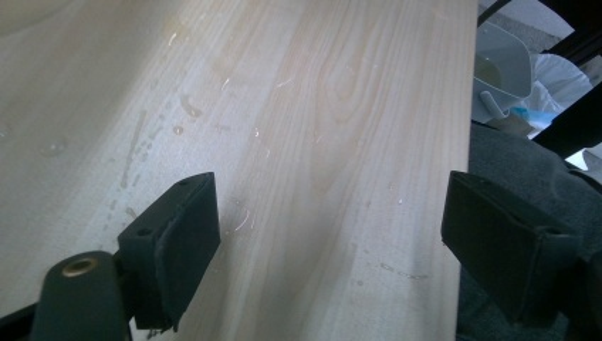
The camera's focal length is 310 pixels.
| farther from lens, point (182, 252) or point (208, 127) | Point (208, 127) |
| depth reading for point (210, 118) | 13.6 centimeters |
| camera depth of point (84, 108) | 12.4 centimeters |
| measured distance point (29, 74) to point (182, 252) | 11.6 centimeters |
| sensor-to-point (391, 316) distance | 12.4 centimeters |
